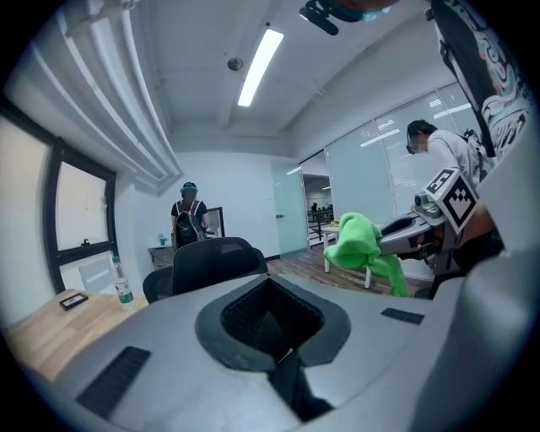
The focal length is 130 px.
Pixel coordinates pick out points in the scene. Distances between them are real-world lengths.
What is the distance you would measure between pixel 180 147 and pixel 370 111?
3.666 metres

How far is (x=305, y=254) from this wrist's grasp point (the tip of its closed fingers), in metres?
3.168

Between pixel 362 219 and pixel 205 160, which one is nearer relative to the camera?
pixel 362 219

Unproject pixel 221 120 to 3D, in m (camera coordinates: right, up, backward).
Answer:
(-1.078, 2.064, -2.341)

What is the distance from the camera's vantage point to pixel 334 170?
2.421 m

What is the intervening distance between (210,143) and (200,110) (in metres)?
0.751

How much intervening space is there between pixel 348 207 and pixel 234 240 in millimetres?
2376

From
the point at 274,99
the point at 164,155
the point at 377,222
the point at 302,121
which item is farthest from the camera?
the point at 302,121

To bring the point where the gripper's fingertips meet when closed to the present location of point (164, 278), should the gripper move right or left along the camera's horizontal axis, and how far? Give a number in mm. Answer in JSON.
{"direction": "left", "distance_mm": 392}

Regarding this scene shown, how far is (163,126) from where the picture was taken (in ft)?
5.654

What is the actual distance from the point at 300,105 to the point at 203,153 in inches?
96.40

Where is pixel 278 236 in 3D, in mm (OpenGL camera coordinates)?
(193, -531, -2934)

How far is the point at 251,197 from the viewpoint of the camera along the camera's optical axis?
108.08 inches

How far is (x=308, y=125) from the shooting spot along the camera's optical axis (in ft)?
8.948

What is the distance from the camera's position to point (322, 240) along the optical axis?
3.639 meters

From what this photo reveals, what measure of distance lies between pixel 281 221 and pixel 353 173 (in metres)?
1.820

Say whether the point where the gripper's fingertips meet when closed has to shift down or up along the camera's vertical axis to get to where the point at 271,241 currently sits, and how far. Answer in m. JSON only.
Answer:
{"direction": "down", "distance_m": 0.579}

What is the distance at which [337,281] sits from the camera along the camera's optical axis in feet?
5.509

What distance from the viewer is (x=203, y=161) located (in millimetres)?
2381

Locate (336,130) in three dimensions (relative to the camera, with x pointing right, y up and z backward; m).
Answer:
(1.324, 1.689, -2.144)

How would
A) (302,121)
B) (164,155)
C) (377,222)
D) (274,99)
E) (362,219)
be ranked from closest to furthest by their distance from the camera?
(362,219) < (164,155) < (377,222) < (274,99) < (302,121)

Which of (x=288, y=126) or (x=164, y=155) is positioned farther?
(x=288, y=126)

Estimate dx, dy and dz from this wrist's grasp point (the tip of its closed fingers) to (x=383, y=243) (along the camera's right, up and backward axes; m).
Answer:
(0.185, 0.003, -0.064)

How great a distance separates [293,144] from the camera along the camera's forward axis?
3342 millimetres

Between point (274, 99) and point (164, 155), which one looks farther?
point (274, 99)

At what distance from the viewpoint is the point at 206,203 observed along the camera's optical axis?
7.748 ft

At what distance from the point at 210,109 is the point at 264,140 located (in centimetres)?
145.7
